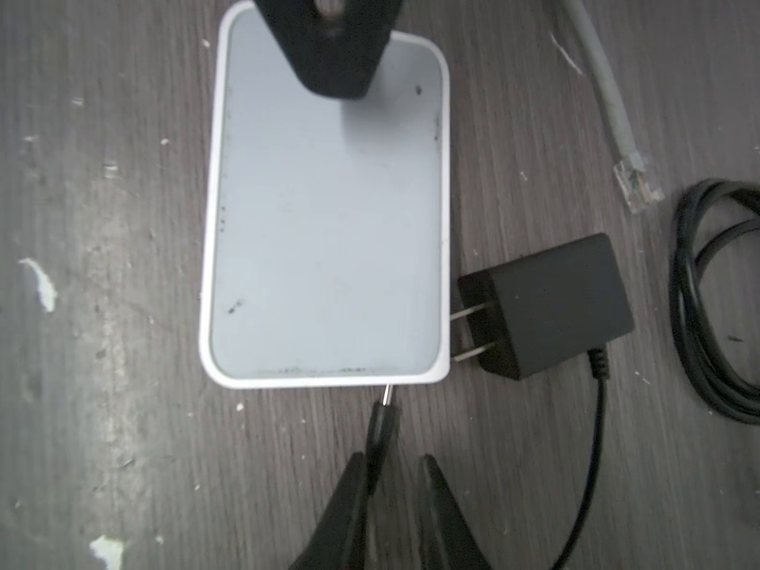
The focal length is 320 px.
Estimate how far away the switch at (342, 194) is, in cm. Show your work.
Physical span: about 7.0 cm
Edge pixels: (207, 194), (449, 194)
Span in pixels = 449 - 207 = 242 px
Distance from the camera = focal length * physical span / span in pixels = 320 * 7.0 / 242 = 9.3 cm
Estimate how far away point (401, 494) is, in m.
0.113
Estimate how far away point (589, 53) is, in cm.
14.2
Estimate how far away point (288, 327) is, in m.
0.088
